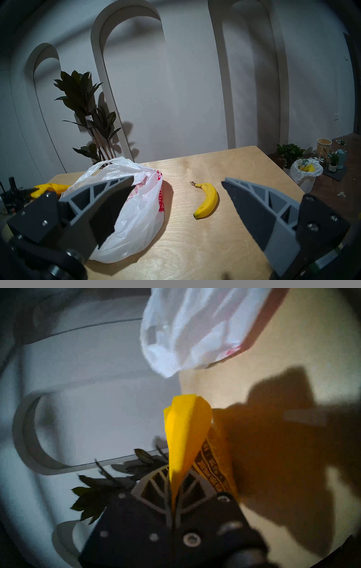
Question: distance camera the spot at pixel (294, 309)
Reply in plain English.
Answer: Close to 9 cm.

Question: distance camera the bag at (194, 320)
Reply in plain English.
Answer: Close to 14 cm.

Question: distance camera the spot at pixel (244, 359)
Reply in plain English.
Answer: Close to 17 cm.

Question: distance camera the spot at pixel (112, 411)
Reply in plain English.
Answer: Close to 142 cm.

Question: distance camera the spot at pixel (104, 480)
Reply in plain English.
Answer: Close to 124 cm.

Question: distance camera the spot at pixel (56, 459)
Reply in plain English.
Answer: Close to 131 cm.

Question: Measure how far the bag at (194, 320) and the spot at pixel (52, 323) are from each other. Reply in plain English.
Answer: roughly 210 cm

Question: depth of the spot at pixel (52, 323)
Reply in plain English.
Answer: I'd say 121 cm.

